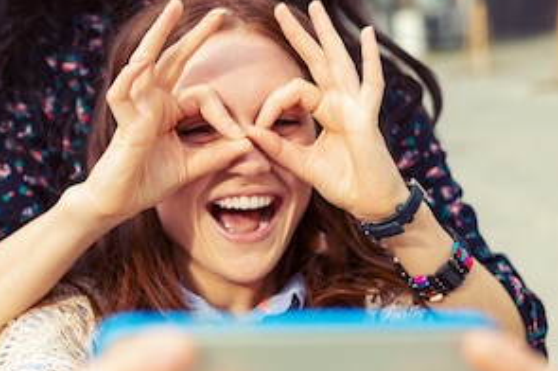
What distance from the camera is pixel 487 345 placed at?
2.55ft

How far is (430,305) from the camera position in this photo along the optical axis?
162 cm

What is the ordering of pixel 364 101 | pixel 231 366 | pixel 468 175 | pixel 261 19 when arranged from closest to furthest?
pixel 231 366 → pixel 364 101 → pixel 261 19 → pixel 468 175

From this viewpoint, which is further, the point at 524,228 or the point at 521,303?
the point at 524,228

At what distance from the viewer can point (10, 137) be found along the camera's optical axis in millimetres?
1928

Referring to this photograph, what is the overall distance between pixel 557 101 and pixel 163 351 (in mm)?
14270

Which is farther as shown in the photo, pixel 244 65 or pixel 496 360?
pixel 244 65

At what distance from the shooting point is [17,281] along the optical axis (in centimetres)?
158

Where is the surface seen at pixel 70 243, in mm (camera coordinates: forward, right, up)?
(1508, -259, -72)

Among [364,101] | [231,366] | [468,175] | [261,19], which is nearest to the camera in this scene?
[231,366]

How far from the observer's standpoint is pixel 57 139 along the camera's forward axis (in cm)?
194

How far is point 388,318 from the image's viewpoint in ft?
5.38

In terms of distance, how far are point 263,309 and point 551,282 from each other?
458cm

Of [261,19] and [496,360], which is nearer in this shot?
[496,360]

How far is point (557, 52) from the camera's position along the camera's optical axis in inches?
934

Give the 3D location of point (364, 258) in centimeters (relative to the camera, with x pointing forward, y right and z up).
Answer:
(173, 12, -10)

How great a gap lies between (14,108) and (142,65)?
2.27 feet

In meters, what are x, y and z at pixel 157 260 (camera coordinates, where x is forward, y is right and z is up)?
(1.70, -0.17, -0.10)

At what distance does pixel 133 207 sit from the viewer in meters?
1.45

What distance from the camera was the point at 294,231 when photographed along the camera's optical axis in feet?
5.78

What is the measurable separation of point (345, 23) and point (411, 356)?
139 centimetres

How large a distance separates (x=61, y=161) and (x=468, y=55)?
23181 millimetres

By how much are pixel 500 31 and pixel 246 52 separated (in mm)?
32511
